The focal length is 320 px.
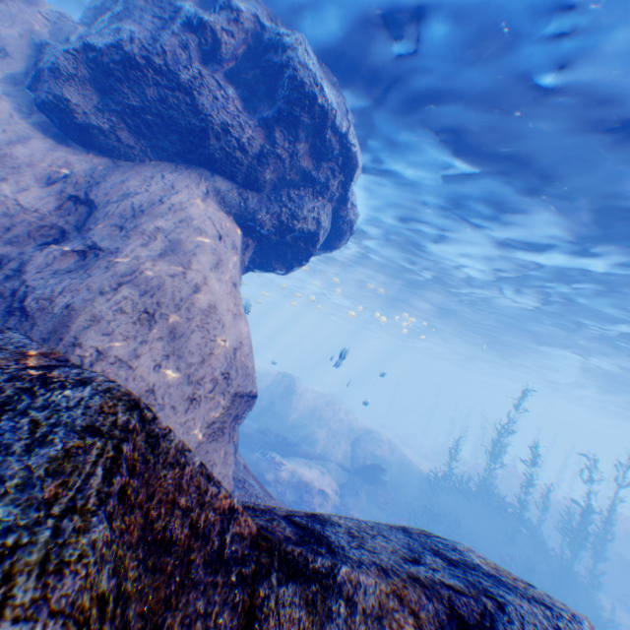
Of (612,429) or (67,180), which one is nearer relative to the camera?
(67,180)

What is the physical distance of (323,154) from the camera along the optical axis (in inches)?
274

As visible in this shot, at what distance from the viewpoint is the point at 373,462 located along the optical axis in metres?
16.5

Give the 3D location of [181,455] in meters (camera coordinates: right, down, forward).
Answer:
(-0.63, 0.66, 1.49)

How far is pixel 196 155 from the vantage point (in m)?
6.32

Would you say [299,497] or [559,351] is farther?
[559,351]

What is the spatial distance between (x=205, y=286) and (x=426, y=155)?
769 cm

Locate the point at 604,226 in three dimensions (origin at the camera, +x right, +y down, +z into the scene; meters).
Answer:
(8.45, -2.57, 9.18)

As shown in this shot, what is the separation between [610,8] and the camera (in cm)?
482

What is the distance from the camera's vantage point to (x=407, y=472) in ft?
62.5

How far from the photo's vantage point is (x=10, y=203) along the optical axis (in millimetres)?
5000

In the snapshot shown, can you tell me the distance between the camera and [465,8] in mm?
5531

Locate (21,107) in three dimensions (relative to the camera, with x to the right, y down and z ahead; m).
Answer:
(-5.29, -3.73, 5.67)

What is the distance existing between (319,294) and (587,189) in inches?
1226

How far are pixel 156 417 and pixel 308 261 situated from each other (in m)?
24.7

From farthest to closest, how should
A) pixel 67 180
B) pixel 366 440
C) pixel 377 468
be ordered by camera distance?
1. pixel 366 440
2. pixel 377 468
3. pixel 67 180

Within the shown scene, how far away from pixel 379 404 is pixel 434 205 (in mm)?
74430

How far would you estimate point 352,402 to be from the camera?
59.7m

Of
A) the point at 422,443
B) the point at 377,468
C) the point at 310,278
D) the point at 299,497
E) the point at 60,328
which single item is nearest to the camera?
the point at 60,328

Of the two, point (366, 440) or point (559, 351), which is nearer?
point (366, 440)

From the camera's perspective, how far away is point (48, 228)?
5.20 metres

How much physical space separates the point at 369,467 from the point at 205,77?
17.3m

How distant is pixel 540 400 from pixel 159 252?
61.6 metres
